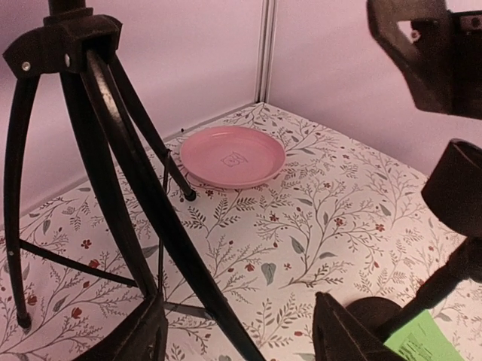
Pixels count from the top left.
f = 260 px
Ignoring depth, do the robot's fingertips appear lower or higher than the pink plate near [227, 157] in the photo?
Lower.
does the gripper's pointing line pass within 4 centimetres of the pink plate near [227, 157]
Nope.
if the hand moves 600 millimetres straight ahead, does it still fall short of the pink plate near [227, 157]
Nope.
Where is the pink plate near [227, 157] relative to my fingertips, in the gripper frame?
Left 2.5 centimetres, down 9.1 centimetres, forward 40.2 centimetres.
